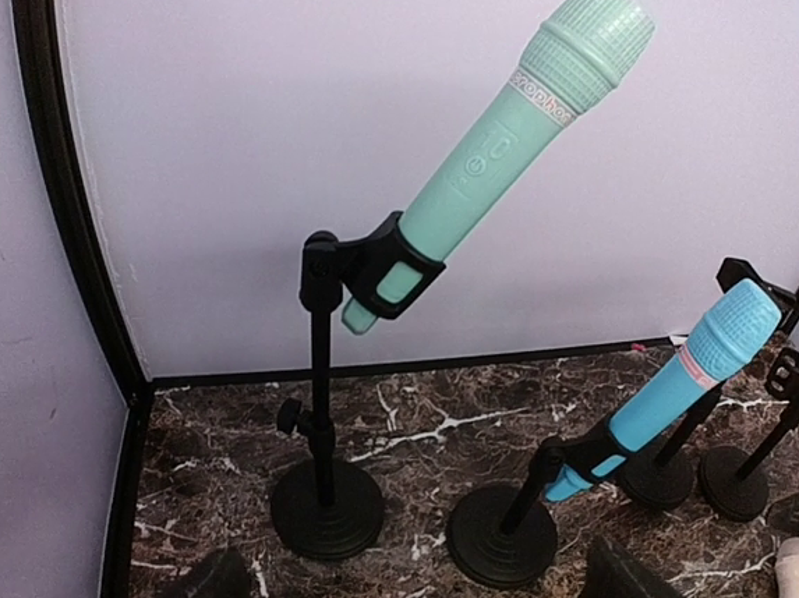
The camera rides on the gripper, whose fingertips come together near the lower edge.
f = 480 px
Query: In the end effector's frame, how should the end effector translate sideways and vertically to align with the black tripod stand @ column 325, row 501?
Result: Move the gripper 0.078 m to the left and 0.236 m down.
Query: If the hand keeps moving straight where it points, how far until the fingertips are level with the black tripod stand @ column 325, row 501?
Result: Looks like 0.253 m.
